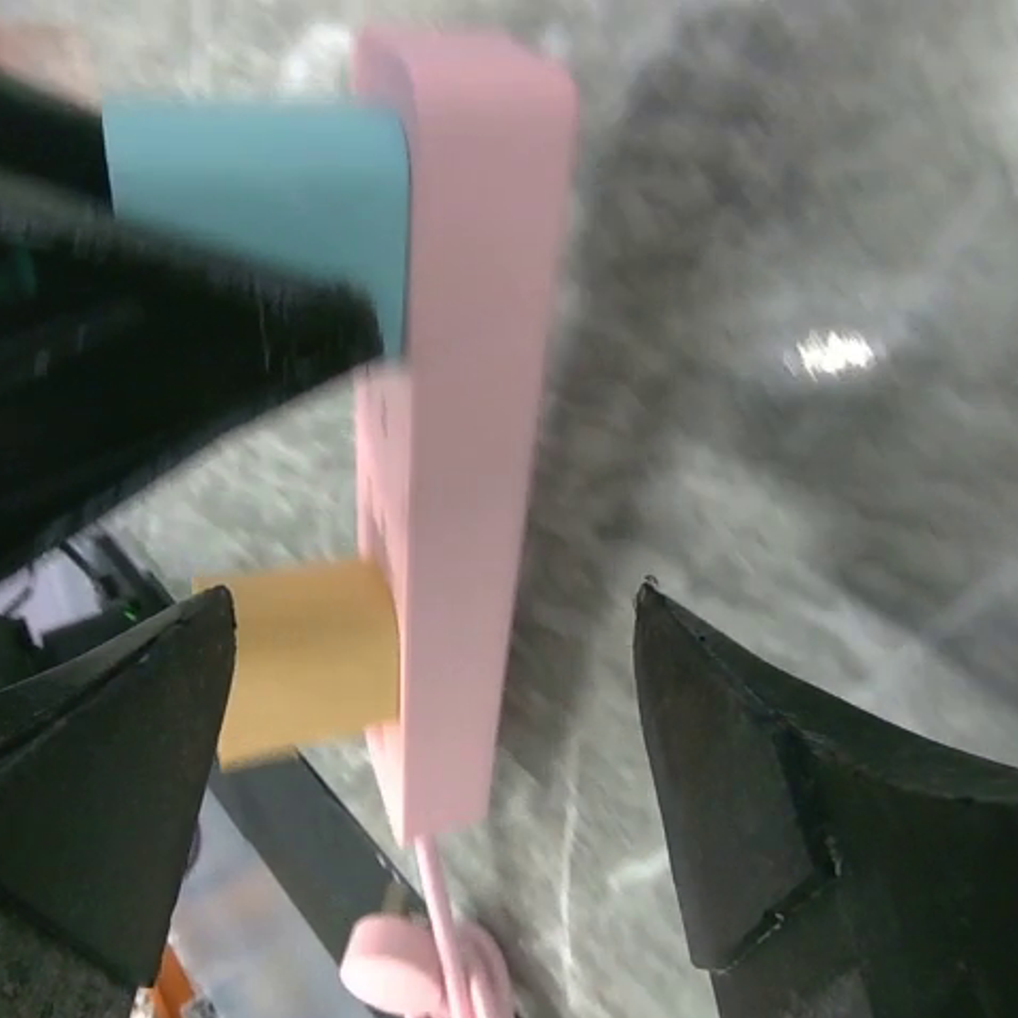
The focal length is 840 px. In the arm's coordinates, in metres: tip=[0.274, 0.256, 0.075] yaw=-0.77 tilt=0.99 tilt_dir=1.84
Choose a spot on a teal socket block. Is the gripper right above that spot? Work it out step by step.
Teal socket block: at (299, 188)
Spot straight below the gripper: (663, 516)
Offset right in the image ≈ -0.009 m
Offset up in the image ≈ 0.071 m
Image right, in the arm's axes = (cos(yaw), sin(yaw)) = (cos(-0.77), sin(-0.77)) = (0.718, -0.696)
Image up, in the arm's axes = (-sin(yaw), cos(yaw)) = (0.696, 0.718)
Move = offset right * image right + offset up * image up = -0.009 * (0.718, -0.696) + 0.071 * (0.696, 0.718) = (0.043, 0.057) m
Goal = tip + move = (0.274, 0.256) + (0.043, 0.057) = (0.317, 0.313) m
Distance to move = sqrt(0.043^2 + 0.057^2) = 0.071 m
Lined up (within 0.02 m)? 0.071 >= 0.02, so no
